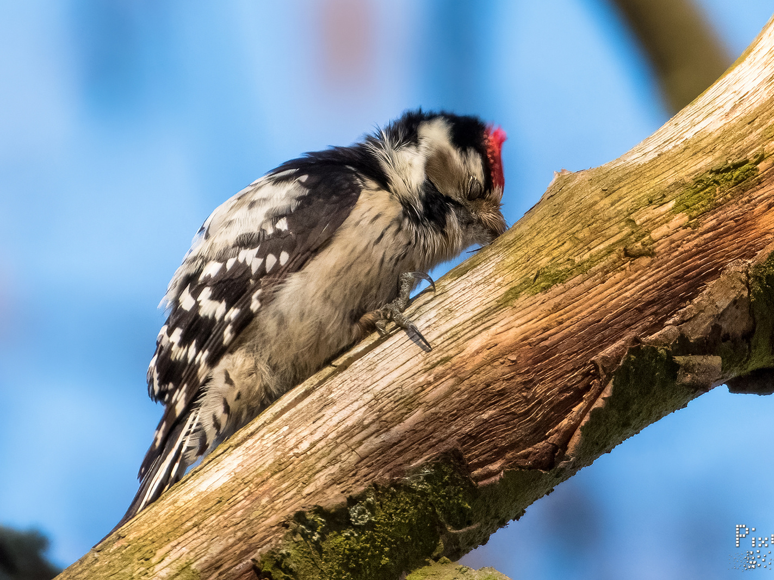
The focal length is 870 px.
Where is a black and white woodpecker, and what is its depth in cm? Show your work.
Pixel: (311, 273)
Opposite edges: (121, 523), (480, 122)
Size in the image = √((480 − 121)² + (523 − 122)²) = 538 px
Actual size ≈ 14.0 cm
Depth = focal length × actual size ÷ size in the image = 870 × 14.0 ÷ 538 = 22.6 cm
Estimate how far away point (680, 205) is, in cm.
18.2
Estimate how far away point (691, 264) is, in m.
0.179
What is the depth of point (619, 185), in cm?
18.7
